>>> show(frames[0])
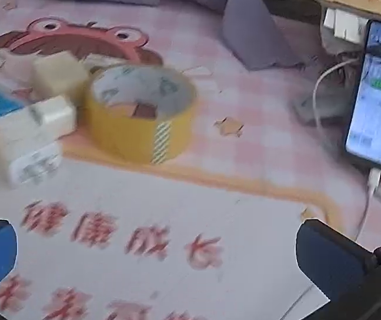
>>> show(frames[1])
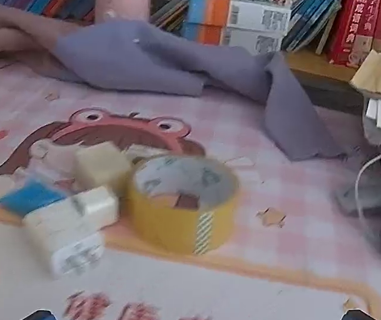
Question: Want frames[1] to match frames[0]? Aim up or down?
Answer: down

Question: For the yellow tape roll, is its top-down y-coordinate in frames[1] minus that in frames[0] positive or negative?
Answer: positive

